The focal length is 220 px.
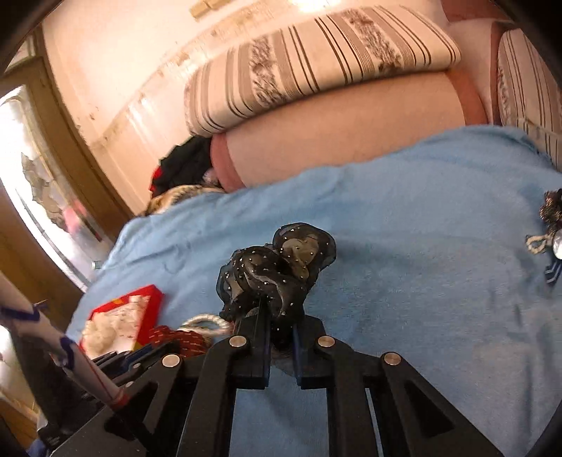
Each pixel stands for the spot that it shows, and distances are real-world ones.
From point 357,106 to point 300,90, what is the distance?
0.435 ft

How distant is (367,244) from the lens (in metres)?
0.246

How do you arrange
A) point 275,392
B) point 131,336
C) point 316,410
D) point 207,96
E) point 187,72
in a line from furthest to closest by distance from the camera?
1. point 187,72
2. point 207,96
3. point 131,336
4. point 275,392
5. point 316,410

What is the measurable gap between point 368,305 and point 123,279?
0.602m

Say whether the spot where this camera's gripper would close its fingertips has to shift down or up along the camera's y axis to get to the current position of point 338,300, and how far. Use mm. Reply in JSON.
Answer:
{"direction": "down", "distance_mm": 24}

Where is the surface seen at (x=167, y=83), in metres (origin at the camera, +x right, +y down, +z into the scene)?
(-0.473, -0.685, 0.646)

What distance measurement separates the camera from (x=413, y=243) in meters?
0.214

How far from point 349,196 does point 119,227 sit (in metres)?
1.297

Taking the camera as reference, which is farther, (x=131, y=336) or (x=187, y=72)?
(x=187, y=72)

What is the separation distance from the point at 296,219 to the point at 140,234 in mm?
597

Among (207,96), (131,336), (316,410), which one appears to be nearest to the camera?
(316,410)

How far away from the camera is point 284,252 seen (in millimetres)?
139

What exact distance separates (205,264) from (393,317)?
0.299m

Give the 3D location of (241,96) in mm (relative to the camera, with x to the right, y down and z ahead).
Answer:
(-83, -340, 413)

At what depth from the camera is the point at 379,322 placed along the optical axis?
175 millimetres

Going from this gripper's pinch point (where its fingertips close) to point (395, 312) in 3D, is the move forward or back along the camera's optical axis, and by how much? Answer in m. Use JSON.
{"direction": "forward", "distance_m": 0.044}

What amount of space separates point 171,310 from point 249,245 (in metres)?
0.171

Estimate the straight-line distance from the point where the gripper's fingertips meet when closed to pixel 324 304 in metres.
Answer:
0.105

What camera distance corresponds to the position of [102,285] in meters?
0.535

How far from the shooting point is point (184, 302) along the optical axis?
308 mm

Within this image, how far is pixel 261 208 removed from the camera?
42.1cm

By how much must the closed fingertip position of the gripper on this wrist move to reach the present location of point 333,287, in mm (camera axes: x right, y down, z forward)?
(61, 13, 98)

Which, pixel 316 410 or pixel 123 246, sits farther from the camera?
pixel 123 246

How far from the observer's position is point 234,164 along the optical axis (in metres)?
0.563

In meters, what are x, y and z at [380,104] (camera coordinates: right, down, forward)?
(0.232, -0.310, 0.371)

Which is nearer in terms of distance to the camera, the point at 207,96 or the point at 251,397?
the point at 251,397

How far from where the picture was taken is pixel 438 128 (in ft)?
1.127
